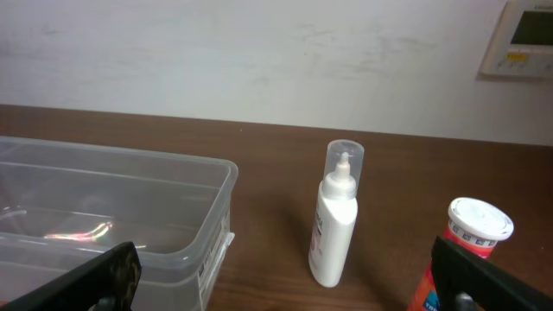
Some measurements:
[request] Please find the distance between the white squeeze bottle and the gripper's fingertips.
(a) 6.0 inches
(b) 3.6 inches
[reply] a
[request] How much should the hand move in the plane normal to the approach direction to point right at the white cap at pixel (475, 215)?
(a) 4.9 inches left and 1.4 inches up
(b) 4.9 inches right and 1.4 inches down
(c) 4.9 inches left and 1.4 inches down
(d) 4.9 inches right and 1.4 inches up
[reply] b
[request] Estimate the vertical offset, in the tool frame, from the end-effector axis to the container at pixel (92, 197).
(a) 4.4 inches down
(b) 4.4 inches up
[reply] a
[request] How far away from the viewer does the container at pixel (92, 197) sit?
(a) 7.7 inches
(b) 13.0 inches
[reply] b
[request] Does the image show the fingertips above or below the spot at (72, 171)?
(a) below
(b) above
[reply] a
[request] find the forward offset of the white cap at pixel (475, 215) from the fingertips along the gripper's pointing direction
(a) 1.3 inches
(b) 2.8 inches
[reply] b
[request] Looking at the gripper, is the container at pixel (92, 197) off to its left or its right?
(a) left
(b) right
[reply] a
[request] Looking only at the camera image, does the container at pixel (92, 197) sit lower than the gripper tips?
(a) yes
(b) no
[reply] b
